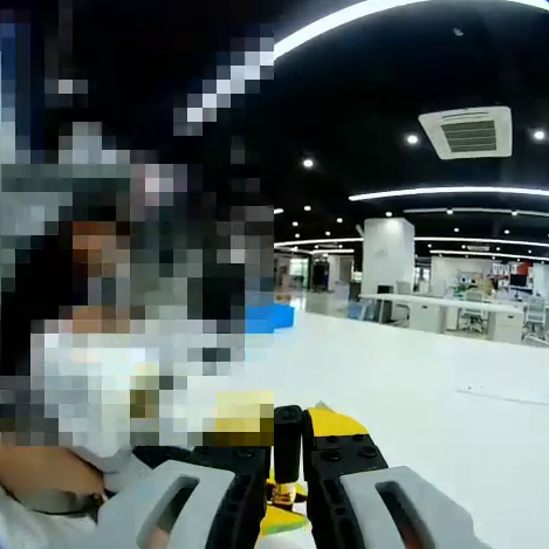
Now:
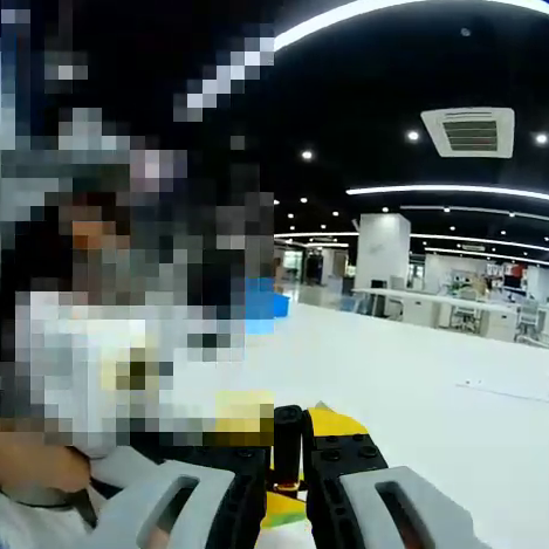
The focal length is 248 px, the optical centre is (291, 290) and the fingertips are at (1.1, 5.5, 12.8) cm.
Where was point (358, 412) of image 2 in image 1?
[358, 412]
